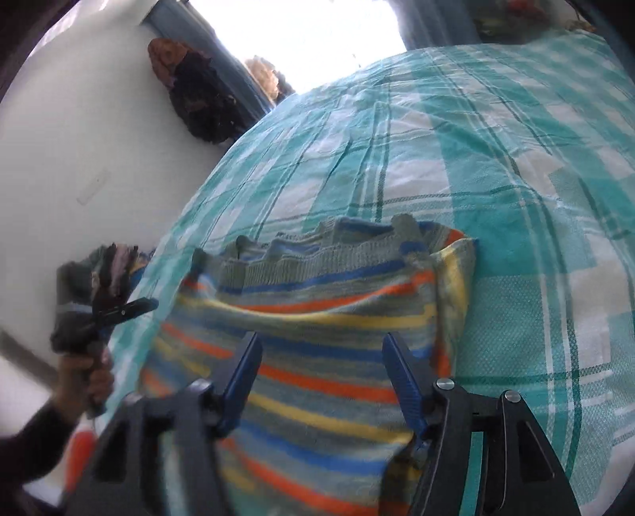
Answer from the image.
The point at (195,104) and the garment at (318,318): which of them is farther from the lens? -> The point at (195,104) lies farther out.
Say the depth of the point at (354,295). In cm, please. -> Its depth is about 19.7 cm.
what's the real distance the garment at (318,318) to the point at (195,104)
In cm, please. -> 229.7 cm
